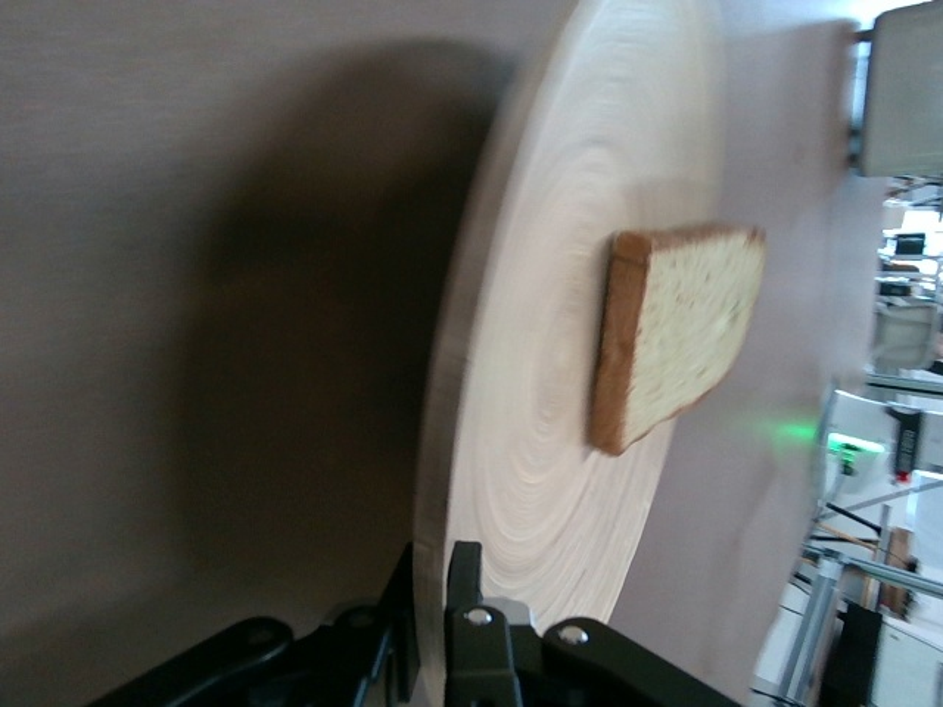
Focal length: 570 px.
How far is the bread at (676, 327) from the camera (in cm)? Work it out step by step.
Real size ≈ 9.6 cm
Opposite edges: (664, 420), (691, 226)
Apparent size = √((691 − 664)² + (420 − 226)²) = 196 px
Depth = focal length × real size / apparent size = 570 × 9.6 / 196 = 27.9 cm
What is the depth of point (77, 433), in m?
0.136
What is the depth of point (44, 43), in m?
0.124
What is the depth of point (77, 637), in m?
0.141
